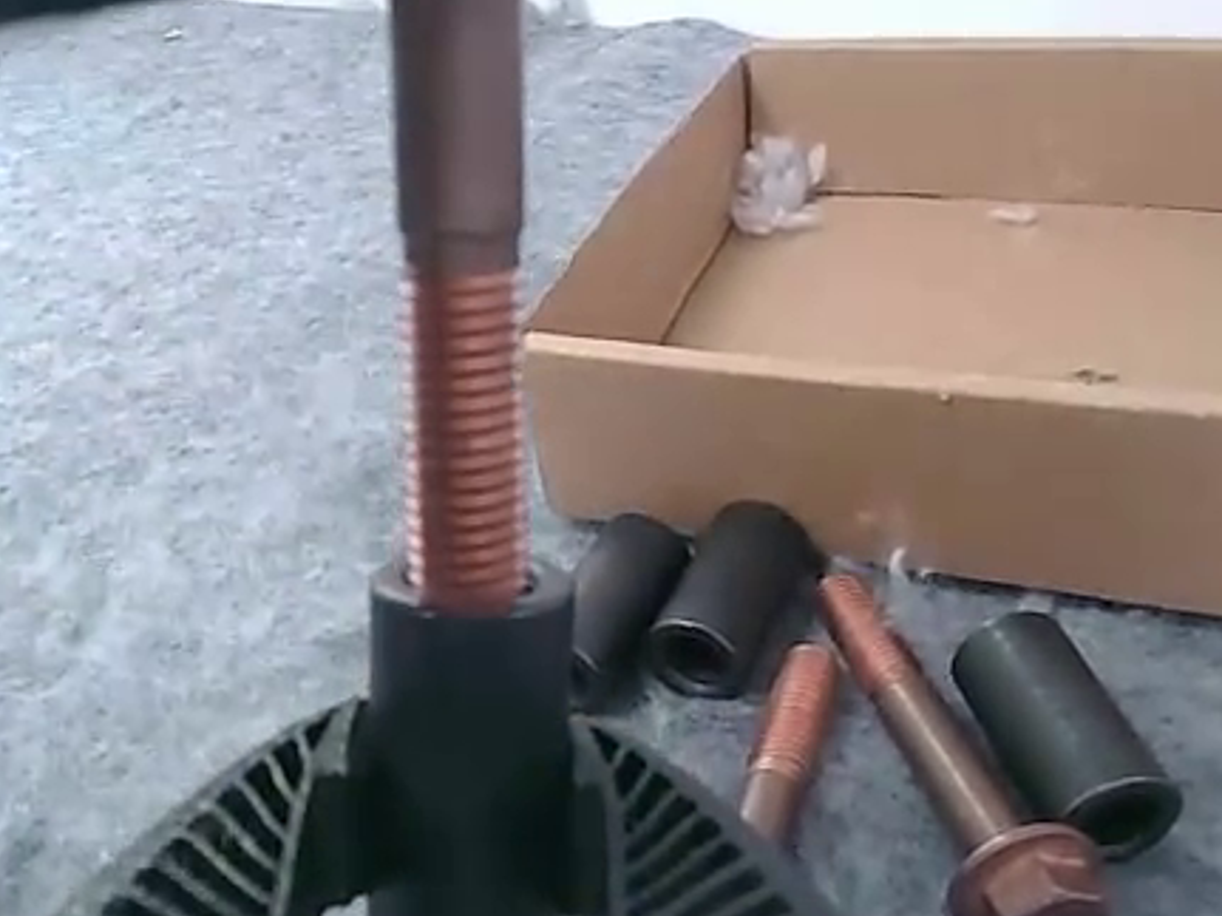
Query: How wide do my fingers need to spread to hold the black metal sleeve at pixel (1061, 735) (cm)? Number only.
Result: 1.9
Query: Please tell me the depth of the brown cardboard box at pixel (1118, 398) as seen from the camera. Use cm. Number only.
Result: 18.8
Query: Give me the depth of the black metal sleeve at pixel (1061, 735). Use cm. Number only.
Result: 18.1
